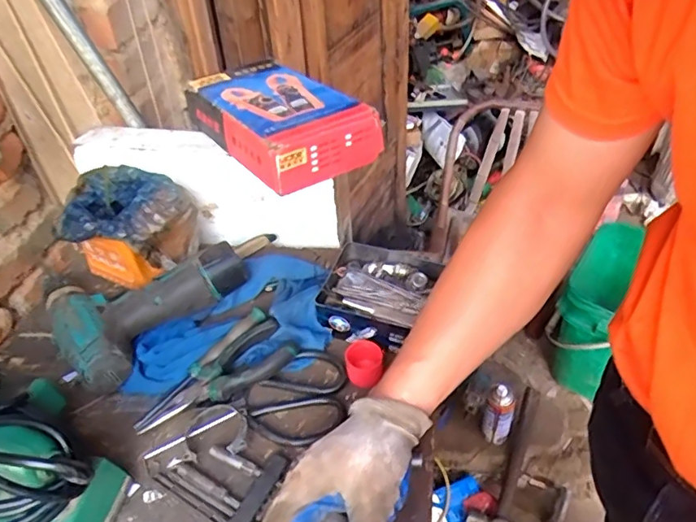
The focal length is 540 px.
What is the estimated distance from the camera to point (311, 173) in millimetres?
583

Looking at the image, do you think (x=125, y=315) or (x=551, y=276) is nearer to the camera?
(x=551, y=276)

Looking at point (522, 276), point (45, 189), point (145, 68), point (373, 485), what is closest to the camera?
point (373, 485)

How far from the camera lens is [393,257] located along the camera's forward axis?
0.614m

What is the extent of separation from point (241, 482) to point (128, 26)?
1.944ft

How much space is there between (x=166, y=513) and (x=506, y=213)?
0.381m

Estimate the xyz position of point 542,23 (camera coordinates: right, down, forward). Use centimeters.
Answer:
(63.2, -77.1, 175.3)

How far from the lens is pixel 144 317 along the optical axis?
590mm

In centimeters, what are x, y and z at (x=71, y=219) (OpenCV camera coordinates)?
(-32.5, -4.8, 63.6)

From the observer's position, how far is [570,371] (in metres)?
1.387

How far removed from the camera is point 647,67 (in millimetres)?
283

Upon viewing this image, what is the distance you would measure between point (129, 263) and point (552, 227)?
0.473 meters

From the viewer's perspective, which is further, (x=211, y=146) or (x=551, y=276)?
(x=211, y=146)

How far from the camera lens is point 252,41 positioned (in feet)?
2.954

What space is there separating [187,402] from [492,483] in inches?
41.43

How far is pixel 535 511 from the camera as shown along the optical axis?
51.02 inches

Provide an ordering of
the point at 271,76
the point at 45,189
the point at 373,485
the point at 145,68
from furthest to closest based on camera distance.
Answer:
1. the point at 45,189
2. the point at 145,68
3. the point at 271,76
4. the point at 373,485

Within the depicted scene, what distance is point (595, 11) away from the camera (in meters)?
0.303

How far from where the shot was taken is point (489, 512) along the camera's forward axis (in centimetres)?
126.8

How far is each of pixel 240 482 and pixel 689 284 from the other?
38.5 cm

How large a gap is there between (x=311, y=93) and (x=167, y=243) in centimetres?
24.7

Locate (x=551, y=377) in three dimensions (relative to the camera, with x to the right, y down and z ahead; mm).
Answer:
(543, 311, 1440)
